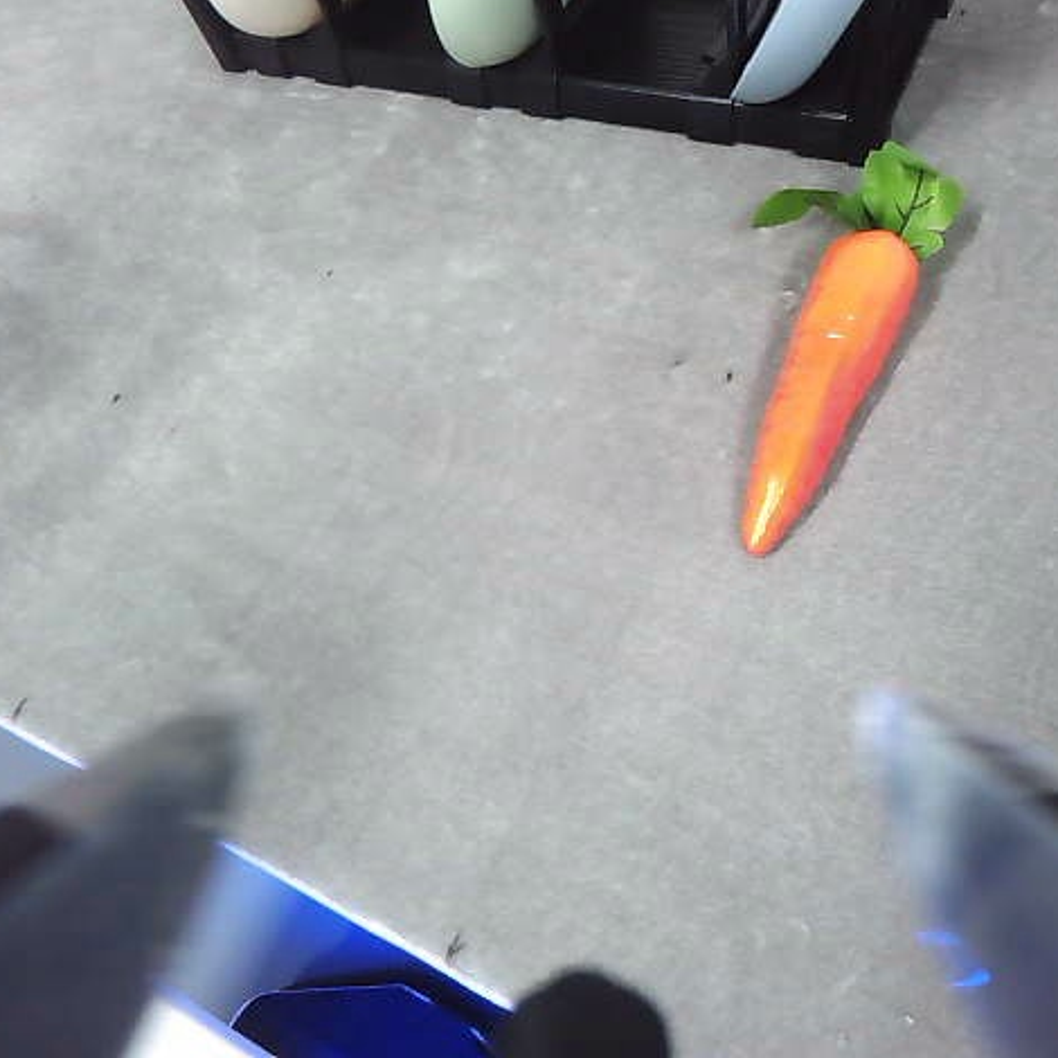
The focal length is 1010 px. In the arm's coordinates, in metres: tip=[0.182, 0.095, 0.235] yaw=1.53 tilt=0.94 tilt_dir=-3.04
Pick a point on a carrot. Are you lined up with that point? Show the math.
Carrot: at (831, 383)
Spot straight below the gripper: (687, 970)
Gap right in the image ≈ 0.069 m
Gap up in the image ≈ 0.199 m
Image right, in the arm's axes = (cos(yaw), sin(yaw)) = (cos(1.53), sin(1.53)) = (0.041, 0.999)
Image up, in the arm's axes = (-sin(yaw), cos(yaw)) = (-0.999, 0.041)
Move = gap right × image right + gap up × image up = 0.069 × (0.041, 0.999) + 0.199 × (-0.999, 0.041) = (-0.196, 0.077) m
Goal = tip + move = (0.182, 0.095) + (-0.196, 0.077) = (-0.014, 0.172) m
Length of the move = √((-0.196)² + 0.077²) = 0.211 m
Lined up (within 0.02 m)? 0.211 ≥ 0.02, so no
